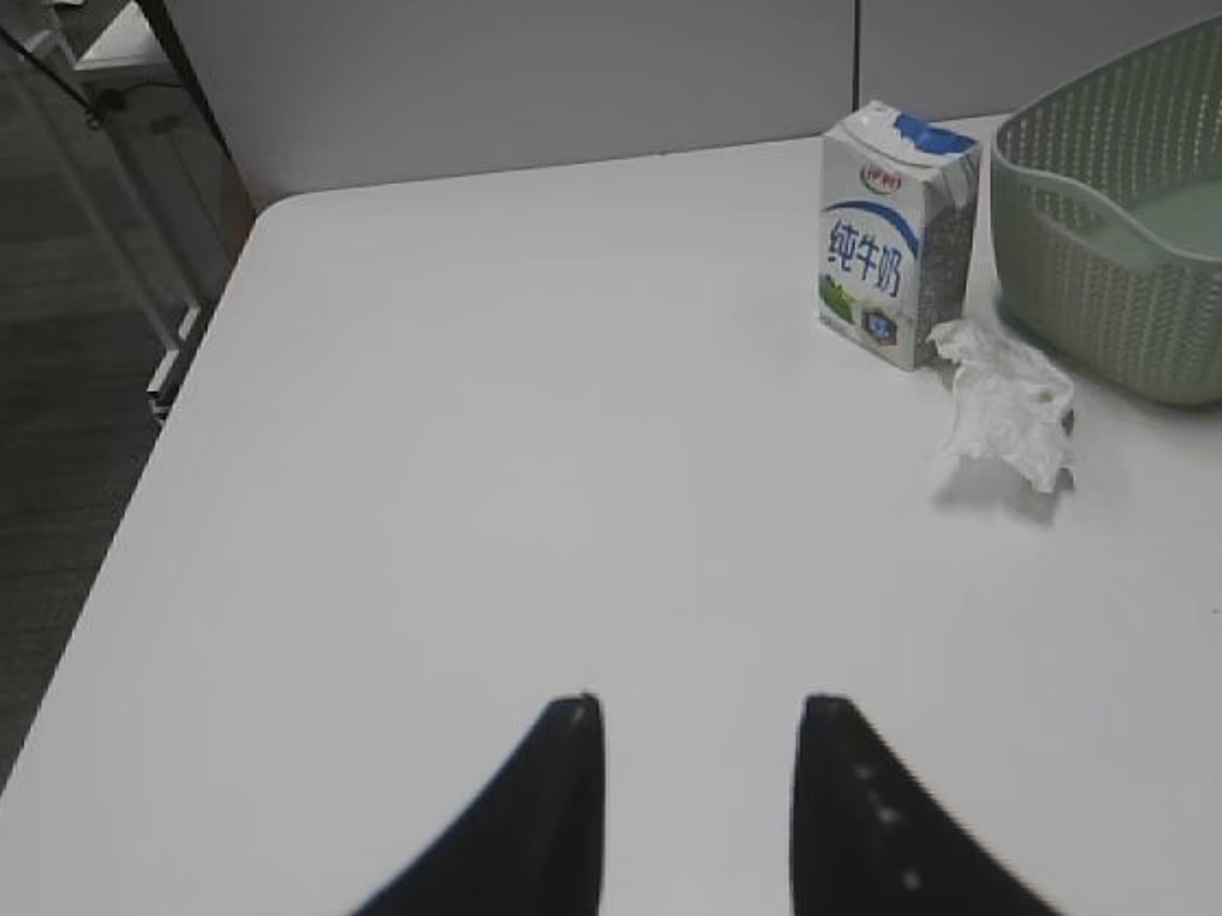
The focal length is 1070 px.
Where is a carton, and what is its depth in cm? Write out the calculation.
Pixel: (897, 173)
Endpoints: (884, 357), (905, 113)
Size in pixels = √((905 - 884)² + (357 - 113)²) = 245 px
Real size ≈ 11.4 cm
Depth = focal length · real size / size in pixels = 1070 · 11.4 / 245 = 49.8 cm
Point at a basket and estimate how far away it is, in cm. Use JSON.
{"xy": [1183, 191], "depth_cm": 60.1}
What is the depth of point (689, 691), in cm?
41.6
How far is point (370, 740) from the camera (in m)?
0.414
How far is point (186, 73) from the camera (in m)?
0.657
